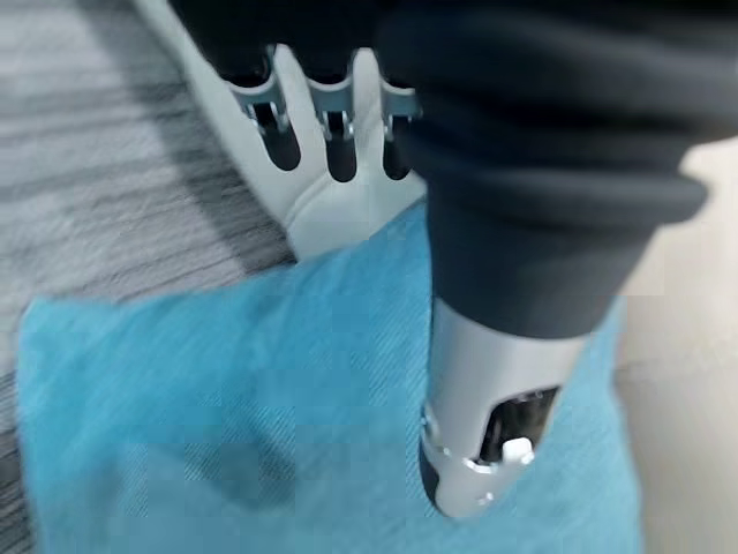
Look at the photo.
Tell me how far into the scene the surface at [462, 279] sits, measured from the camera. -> ~6.9 cm
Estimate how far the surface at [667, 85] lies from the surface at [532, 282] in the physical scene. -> ~3.1 cm
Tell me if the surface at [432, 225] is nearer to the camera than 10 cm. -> Yes
